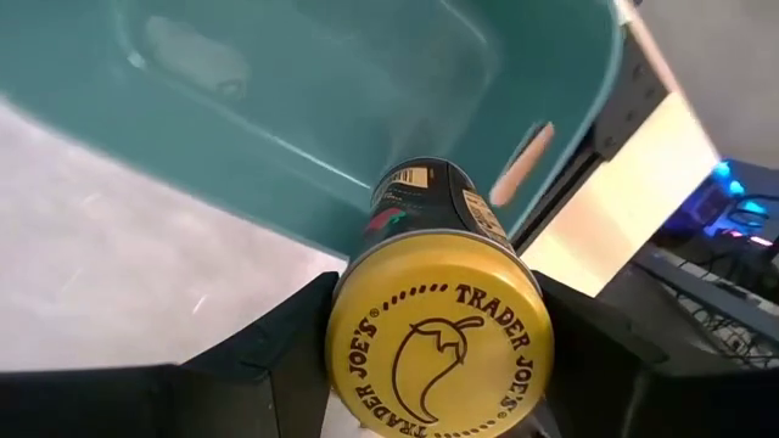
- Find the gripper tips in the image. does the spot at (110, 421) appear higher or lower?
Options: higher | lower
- lower
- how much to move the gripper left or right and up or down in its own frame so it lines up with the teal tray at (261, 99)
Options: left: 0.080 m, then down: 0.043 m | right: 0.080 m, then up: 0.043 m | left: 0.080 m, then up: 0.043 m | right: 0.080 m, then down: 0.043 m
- left: 0.080 m, then up: 0.043 m
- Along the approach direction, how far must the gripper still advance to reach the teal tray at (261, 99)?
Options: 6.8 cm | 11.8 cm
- 11.8 cm
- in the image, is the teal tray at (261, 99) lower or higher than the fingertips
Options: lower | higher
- higher
